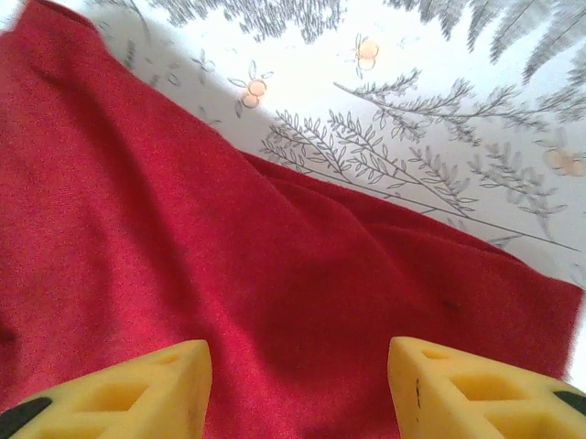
For alignment with the red cloth at (151, 237), the direction of travel is left.
The distance between the lens and the red cloth at (151, 237) is 0.148m.
